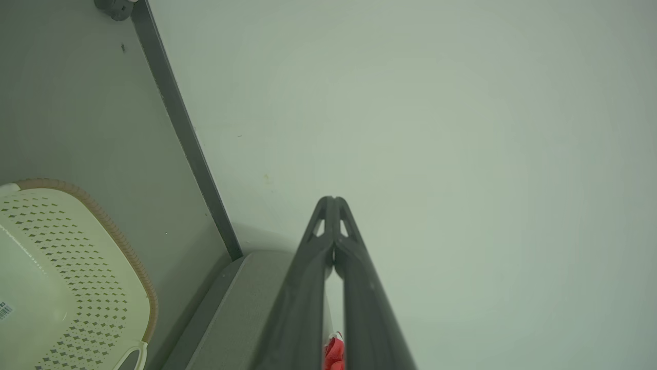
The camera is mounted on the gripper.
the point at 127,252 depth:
359 millimeters
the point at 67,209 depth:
296 millimeters
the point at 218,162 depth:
677 millimeters
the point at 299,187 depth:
693 millimeters
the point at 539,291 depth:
756 millimeters
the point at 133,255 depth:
365 millimeters
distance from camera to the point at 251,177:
691 millimeters
